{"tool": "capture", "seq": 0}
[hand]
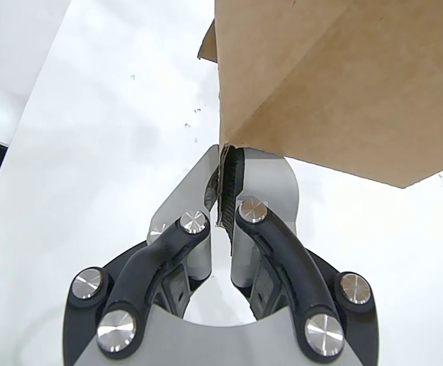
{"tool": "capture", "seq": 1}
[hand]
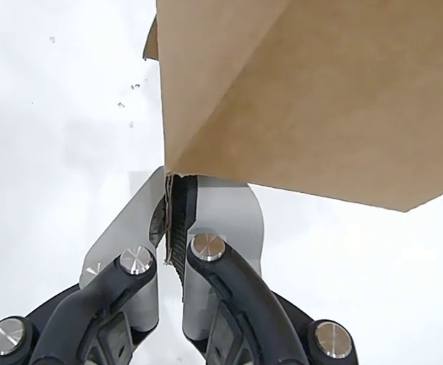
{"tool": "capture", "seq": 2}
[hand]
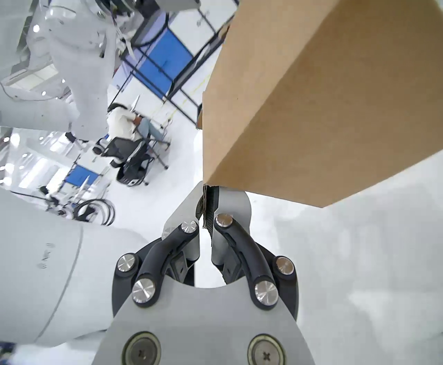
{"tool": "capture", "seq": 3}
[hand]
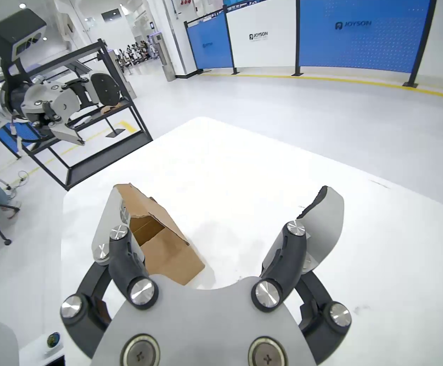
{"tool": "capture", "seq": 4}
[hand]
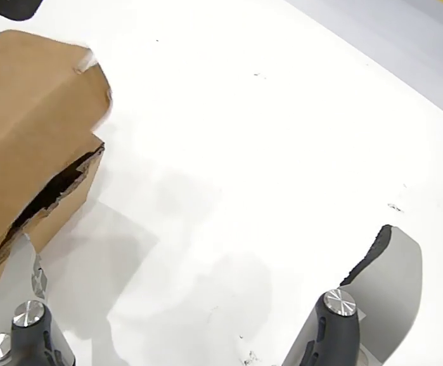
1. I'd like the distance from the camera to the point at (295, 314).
Maybe 0.191 meters.
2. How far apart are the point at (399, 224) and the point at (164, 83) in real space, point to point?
I get 0.241 meters.
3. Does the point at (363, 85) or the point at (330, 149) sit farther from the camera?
I'd go with the point at (363, 85).
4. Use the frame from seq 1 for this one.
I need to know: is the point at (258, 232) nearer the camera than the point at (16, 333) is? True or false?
False
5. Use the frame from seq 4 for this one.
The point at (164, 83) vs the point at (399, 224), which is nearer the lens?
The point at (399, 224) is the nearer one.
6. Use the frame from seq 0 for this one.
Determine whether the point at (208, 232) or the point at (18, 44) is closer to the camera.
I'd say the point at (208, 232).
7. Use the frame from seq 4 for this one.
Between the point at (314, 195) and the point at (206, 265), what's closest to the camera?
The point at (206, 265) is the nearer one.
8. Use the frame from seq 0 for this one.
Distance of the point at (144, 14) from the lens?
Depth: 0.311 meters.
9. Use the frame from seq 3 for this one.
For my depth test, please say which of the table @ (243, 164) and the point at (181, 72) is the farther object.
The point at (181, 72) is deeper.
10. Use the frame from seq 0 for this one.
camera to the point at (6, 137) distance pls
Estimated at 0.573 meters.
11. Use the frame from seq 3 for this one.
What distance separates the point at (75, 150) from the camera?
Roughly 2.412 meters from the viewpoint.
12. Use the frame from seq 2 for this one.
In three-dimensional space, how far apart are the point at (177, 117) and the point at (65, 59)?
My estimate is 2.948 meters.
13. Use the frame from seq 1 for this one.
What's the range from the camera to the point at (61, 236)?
The camera is 0.225 meters from the point at (61, 236).
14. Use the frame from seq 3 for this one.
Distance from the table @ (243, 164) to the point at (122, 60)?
Just about 5.707 meters.
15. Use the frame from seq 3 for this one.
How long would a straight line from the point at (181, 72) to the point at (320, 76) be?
Close to 3.268 meters.
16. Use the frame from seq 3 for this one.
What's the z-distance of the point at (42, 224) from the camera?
1.367 meters or so.
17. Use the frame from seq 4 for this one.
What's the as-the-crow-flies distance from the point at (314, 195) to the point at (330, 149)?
About 0.054 meters apart.
